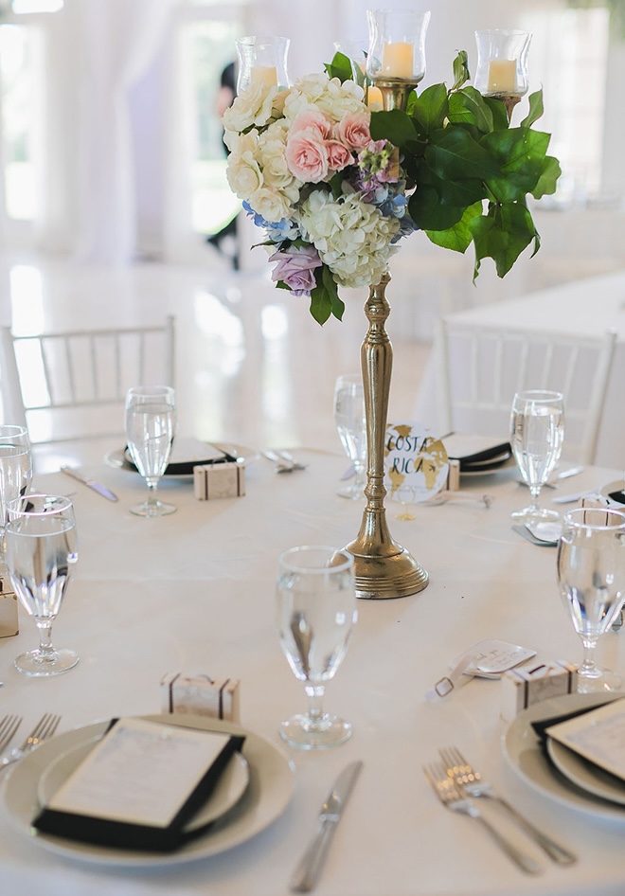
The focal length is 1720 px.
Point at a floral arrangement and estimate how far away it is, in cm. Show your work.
Location: (382, 177)
Edges: (228, 180), (558, 174)
Apparent size = sqrt((558 - 228)^2 + (180 - 174)^2) = 330 px
True size: about 35.3 cm
Distance from the camera = focal length * true size / apparent size = 1720 * 35.3 / 330 = 184.0 cm
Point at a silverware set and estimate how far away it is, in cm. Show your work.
Location: (476, 789)
Edges: (431, 762), (565, 865)
Apparent size = sqrt((565 - 431)^2 + (865 - 762)^2) = 169 px
True size: about 15.0 cm
Distance from the camera = focal length * true size / apparent size = 1720 * 15.0 / 169 = 152.7 cm
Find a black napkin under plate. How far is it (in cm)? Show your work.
Location: (140, 831)
Edges: (42, 833), (241, 747)
Apparent size = sqrt((241 - 42)^2 + (833 - 747)^2) = 217 px
True size: about 17.8 cm
Distance from the camera = focal length * true size / apparent size = 1720 * 17.8 / 217 = 141.1 cm
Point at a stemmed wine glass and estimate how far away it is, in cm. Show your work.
Location: (314, 635)
Edges: (312, 748), (314, 546)
Apparent size = sqrt((314 - 312)^2 + (748 - 546)^2) = 202 px
True size: about 18.2 cm
Distance from the camera = focal length * true size / apparent size = 1720 * 18.2 / 202 = 155.0 cm
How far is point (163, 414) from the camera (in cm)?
223.7
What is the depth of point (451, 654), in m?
1.811
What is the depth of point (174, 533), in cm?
222.3
